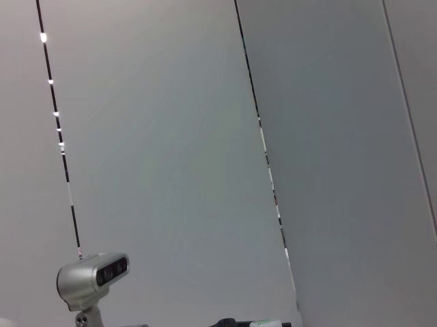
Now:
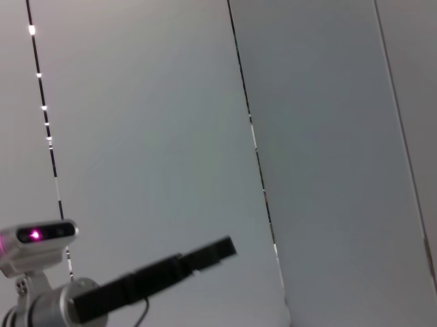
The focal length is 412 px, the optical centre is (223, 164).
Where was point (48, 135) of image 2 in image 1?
[60, 140]
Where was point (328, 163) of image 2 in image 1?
[338, 166]
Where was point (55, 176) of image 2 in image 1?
[67, 181]
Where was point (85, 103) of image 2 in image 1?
[95, 109]
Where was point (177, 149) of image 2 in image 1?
[187, 153]
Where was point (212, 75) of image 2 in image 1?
[221, 79]
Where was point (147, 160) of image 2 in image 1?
[157, 164]
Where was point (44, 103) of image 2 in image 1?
[55, 110]
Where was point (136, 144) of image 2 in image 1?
[147, 148]
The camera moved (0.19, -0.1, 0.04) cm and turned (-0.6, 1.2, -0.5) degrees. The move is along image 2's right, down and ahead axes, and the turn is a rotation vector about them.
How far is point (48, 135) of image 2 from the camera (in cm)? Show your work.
Same point in image 1: (60, 140)
Lens distortion: small
Corrected for the turn = (60, 140) rotated by (0.6, -1.2, 0.5) degrees = (50, 134)
Shift in x = 50 - 48 = 2 px, too small to triangulate
Depth by eye ~ 73.7 cm
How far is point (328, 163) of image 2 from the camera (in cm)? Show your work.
Same point in image 1: (338, 166)
Lens distortion: small
Corrected for the turn = (338, 166) rotated by (0.6, -1.2, 0.5) degrees = (329, 163)
Shift in x = 329 - 328 = 1 px, too small to triangulate
Depth by eye ~ 66.7 cm
